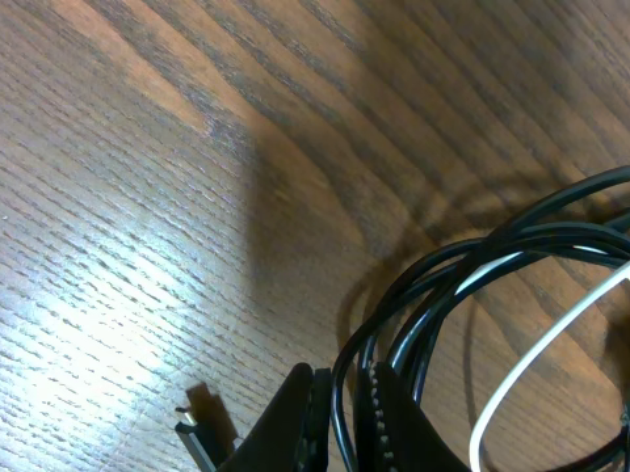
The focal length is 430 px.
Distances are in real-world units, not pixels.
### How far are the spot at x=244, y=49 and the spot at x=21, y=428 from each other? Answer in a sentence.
The real-world distance between the spot at x=244, y=49 and the spot at x=21, y=428 is approximately 13.8 centimetres.

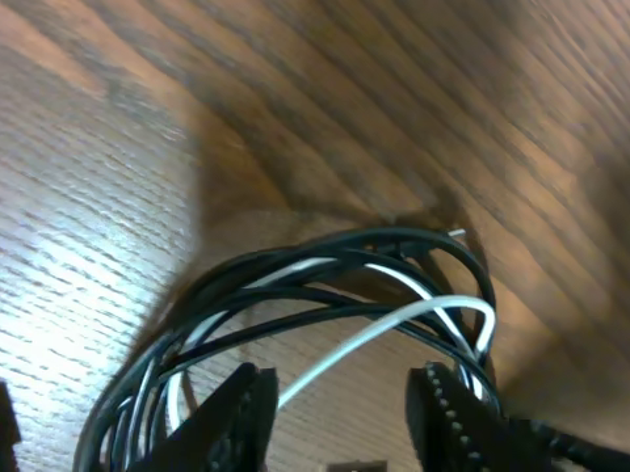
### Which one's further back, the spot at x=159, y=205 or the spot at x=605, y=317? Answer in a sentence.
Of the two, the spot at x=159, y=205 and the spot at x=605, y=317, the farther is the spot at x=605, y=317.

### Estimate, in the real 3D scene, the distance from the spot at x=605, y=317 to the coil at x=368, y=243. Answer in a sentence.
The coil at x=368, y=243 lies at a distance from the spot at x=605, y=317 of about 12.2 centimetres.

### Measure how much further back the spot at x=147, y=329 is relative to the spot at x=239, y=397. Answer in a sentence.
Seen from the camera, the spot at x=147, y=329 lies further off than the spot at x=239, y=397 by about 5.1 centimetres.

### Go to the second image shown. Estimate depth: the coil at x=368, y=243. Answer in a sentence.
The range from the camera to the coil at x=368, y=243 is 14.4 centimetres.

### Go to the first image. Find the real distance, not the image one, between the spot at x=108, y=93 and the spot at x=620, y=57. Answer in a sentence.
The Euclidean distance from the spot at x=108, y=93 to the spot at x=620, y=57 measures 17.1 centimetres.

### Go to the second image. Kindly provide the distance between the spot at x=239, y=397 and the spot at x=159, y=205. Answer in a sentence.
From the spot at x=239, y=397 to the spot at x=159, y=205 it is 6.8 centimetres.

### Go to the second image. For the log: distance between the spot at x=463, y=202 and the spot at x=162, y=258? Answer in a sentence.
The direct distance between the spot at x=463, y=202 and the spot at x=162, y=258 works out to 10.4 centimetres.

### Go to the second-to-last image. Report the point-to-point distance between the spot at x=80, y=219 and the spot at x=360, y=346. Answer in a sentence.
The distance from the spot at x=80, y=219 to the spot at x=360, y=346 is 9.6 centimetres.

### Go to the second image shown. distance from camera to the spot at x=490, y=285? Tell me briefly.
The camera depth at the spot at x=490, y=285 is 15.9 centimetres.

